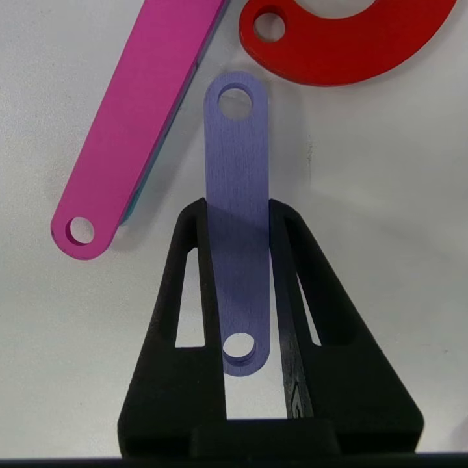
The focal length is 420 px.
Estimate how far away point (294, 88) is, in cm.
13.0
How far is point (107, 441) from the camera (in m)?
0.167
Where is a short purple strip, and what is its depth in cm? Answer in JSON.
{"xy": [236, 150], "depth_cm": 11.9}
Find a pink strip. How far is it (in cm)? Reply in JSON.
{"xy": [141, 117], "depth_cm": 12.6}
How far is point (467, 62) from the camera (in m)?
0.124
